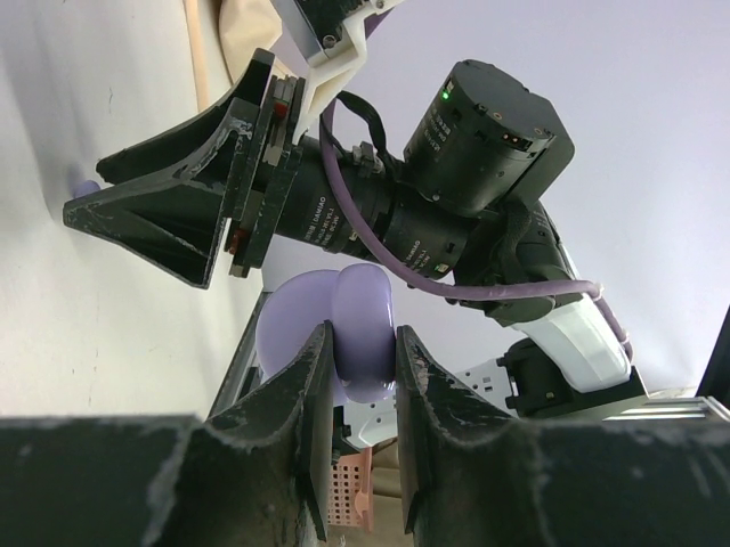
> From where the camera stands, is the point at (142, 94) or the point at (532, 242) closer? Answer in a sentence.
Pretty sure it's the point at (532, 242).
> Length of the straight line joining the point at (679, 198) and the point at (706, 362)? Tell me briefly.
About 37.7 centimetres.
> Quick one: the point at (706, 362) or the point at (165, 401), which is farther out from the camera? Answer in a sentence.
I'd go with the point at (706, 362).
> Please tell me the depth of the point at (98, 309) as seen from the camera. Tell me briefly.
Maybe 26.6 centimetres.
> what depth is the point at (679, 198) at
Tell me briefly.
Depth: 76.0 centimetres.
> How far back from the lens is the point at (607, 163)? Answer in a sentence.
I'd say 73.3 centimetres.
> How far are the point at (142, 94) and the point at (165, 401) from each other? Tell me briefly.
Close to 23.9 centimetres.
